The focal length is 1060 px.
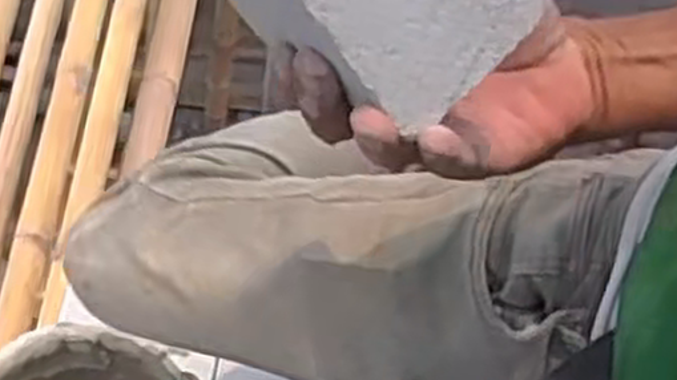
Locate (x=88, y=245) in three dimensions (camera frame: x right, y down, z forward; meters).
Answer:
(-0.190, 0.042, 0.793)

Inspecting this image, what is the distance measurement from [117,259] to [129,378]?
0.360 meters

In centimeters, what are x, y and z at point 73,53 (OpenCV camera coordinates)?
(-42.0, -21.7, 167.0)

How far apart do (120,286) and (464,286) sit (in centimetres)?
28.3

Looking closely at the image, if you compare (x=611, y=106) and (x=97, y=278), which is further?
(x=97, y=278)

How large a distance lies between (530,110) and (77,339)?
28.11 inches

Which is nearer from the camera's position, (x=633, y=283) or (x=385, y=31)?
(x=385, y=31)

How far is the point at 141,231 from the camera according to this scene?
0.760 m

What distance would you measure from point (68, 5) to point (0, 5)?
7.93 inches

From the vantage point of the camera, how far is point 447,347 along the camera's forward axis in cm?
64.5

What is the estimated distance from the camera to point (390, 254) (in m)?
0.644

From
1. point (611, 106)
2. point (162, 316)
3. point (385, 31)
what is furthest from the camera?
point (162, 316)

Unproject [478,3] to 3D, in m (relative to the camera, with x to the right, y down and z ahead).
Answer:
(0.050, -0.068, 0.400)

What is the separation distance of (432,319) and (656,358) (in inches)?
6.44

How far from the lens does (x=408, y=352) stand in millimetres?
656

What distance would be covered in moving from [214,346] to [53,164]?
3.209 ft

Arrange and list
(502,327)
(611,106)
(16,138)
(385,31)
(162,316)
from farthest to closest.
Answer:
(16,138) → (162,316) → (502,327) → (611,106) → (385,31)

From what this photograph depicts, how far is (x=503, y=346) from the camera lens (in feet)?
2.080

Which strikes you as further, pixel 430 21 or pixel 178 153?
pixel 178 153

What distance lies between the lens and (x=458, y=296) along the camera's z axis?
24.98 inches

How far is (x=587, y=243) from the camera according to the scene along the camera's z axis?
60.1 centimetres

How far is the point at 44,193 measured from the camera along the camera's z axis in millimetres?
1650

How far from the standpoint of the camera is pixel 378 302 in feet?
2.126
